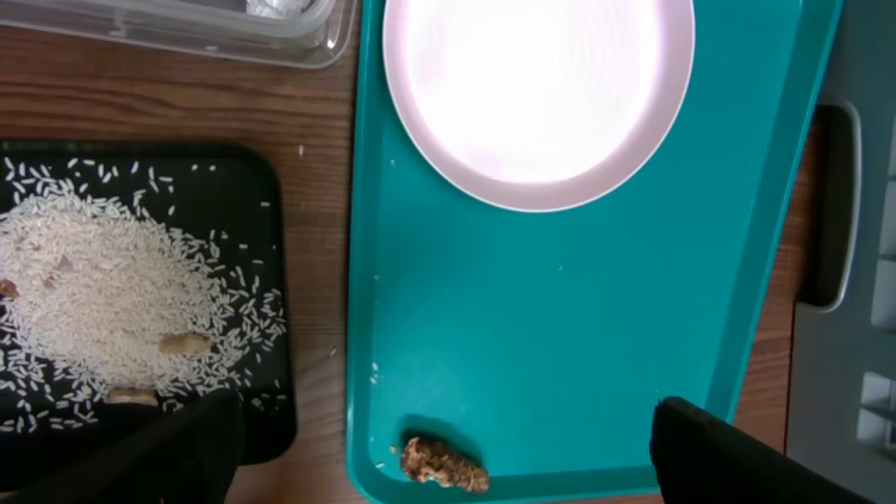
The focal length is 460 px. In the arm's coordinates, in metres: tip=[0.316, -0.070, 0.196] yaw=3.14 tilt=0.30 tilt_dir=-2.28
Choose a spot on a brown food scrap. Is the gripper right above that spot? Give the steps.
Brown food scrap: pixel (434, 462)
Where the gripper would land: (386, 235)
Error right in the picture: about 0.027 m
Error up in the picture: about -0.153 m
Picture right, in the arm's axes = (cos(yaw), sin(yaw)) = (cos(3.14), sin(3.14)) = (-1.000, 0.002)
Picture up, in the arm's axes = (-sin(yaw), cos(yaw)) = (-0.002, -1.000)
Move = error right * picture right + error up * picture up = 0.027 * (-1.000, 0.002) + (-0.153) * (-0.002, -1.000) = (-0.027, 0.153) m
Goal = tip + move = (0.316, -0.070) + (-0.027, 0.153) = (0.289, 0.083) m
Length of the move = sqrt((-0.027)^2 + 0.153^2) = 0.155 m
Lined up (within 0.02 m)? 0.155 >= 0.02, so no
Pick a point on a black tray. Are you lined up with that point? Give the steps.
Black tray: pixel (219, 196)
Where the gripper would land: (386, 235)
Error right in the picture: about -0.095 m
Error up in the picture: about 0.026 m
Picture right, in the arm's axes = (cos(yaw), sin(yaw)) = (cos(3.14), sin(3.14)) = (-1.000, 0.002)
Picture up, in the arm's axes = (-sin(yaw), cos(yaw)) = (-0.002, -1.000)
Move = error right * picture right + error up * picture up = -0.095 * (-1.000, 0.002) + 0.026 * (-0.002, -1.000) = (0.095, -0.026) m
Goal = tip + move = (0.316, -0.070) + (0.095, -0.026) = (0.411, -0.096) m
Length of the move = sqrt(0.095^2 + (-0.026)^2) = 0.098 m
Lined up (within 0.02 m)? 0.098 >= 0.02, so no
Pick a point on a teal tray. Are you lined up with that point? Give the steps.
Teal tray: pixel (539, 319)
Where the gripper would land: (386, 235)
Error right in the picture: about 0.106 m
Error up in the picture: about -0.064 m
Picture right, in the arm's axes = (cos(yaw), sin(yaw)) = (cos(3.14), sin(3.14)) = (-1.000, 0.002)
Picture up, in the arm's axes = (-sin(yaw), cos(yaw)) = (-0.002, -1.000)
Move = error right * picture right + error up * picture up = 0.106 * (-1.000, 0.002) + (-0.064) * (-0.002, -1.000) = (-0.106, 0.064) m
Goal = tip + move = (0.316, -0.070) + (-0.106, 0.064) = (0.210, -0.006) m
Length of the move = sqrt((-0.106)^2 + 0.064^2) = 0.124 m
Lined up (within 0.02 m)? 0.124 >= 0.02, so no
